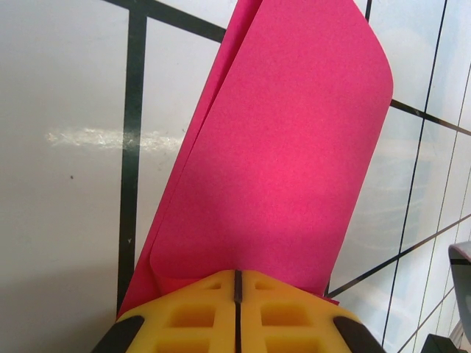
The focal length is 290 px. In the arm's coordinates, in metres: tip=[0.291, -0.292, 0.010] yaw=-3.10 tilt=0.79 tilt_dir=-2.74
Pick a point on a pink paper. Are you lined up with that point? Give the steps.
Pink paper: at (267, 189)
Spot straight below the gripper: (233, 281)
Offset right in the image: about 0.014 m
Offset up in the image: about 0.029 m
Image right, in the arm's axes = (cos(yaw), sin(yaw)) = (cos(-3.10), sin(-3.10)) = (-0.999, -0.042)
Image up, in the arm's axes = (-sin(yaw), cos(yaw)) = (0.042, -0.999)
Move = offset right * image right + offset up * image up = 0.014 * (-0.999, -0.042) + 0.029 * (0.042, -0.999) = (-0.013, -0.030) m
Goal = tip + move = (0.291, -0.292) + (-0.013, -0.030) = (0.278, -0.322) m
Length of the move = sqrt((-0.013)^2 + (-0.030)^2) = 0.033 m
Lined up (within 0.02 m)? 0.033 >= 0.02, so no
